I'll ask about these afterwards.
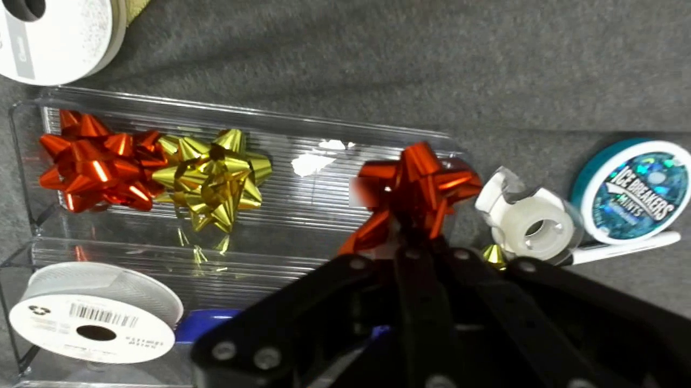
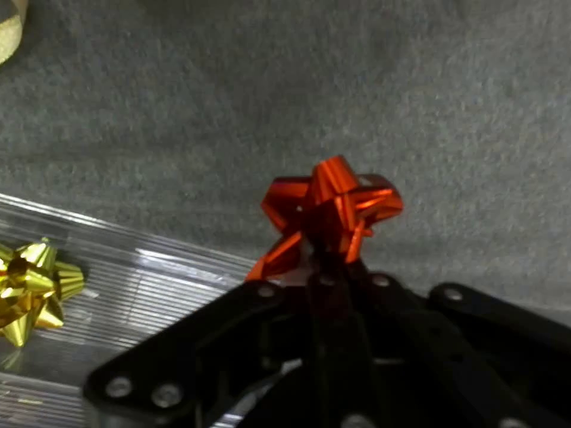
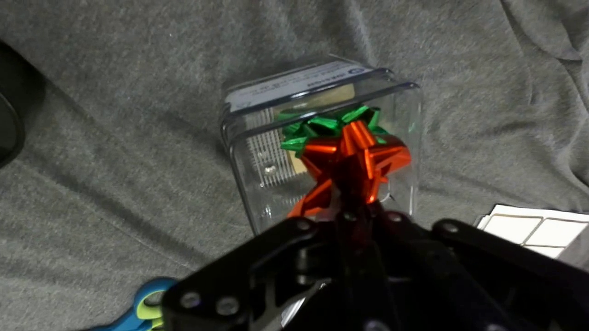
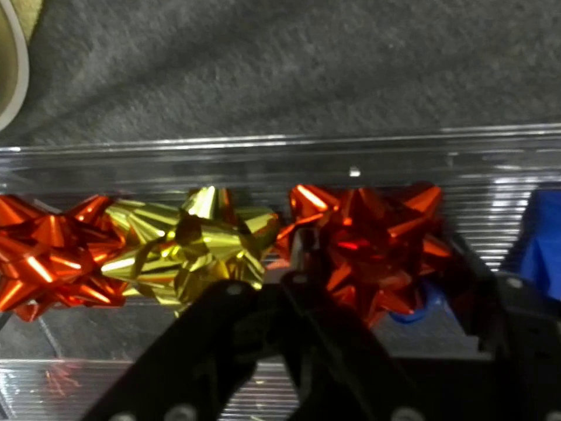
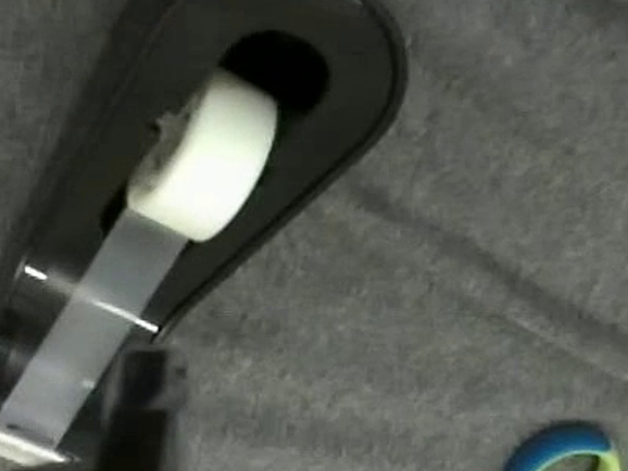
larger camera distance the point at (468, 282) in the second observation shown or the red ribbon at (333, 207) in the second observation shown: point at (468, 282) in the second observation shown
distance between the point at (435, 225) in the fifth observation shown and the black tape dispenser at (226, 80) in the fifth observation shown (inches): 4.5
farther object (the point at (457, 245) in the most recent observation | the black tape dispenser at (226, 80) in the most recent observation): point at (457, 245) in the most recent observation
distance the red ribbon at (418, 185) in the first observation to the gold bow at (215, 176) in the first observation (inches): 5.3
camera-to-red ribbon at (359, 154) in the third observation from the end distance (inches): 6.1
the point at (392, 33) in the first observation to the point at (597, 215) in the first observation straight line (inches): 7.5
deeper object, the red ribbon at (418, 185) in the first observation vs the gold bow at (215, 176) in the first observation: gold bow
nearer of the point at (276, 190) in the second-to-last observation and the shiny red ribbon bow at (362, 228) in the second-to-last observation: shiny red ribbon bow at (362, 228) in the second-to-last observation
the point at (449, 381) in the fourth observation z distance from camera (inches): 3.4
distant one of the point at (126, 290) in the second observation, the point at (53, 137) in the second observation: point at (126, 290) in the second observation
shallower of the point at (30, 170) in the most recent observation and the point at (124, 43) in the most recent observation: point at (124, 43) in the most recent observation
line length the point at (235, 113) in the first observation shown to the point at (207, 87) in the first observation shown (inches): 0.9
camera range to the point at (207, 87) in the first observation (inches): 9.2
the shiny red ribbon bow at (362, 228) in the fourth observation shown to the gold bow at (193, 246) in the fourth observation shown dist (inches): 2.3
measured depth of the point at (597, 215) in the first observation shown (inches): 10.9
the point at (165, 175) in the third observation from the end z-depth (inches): 10.4
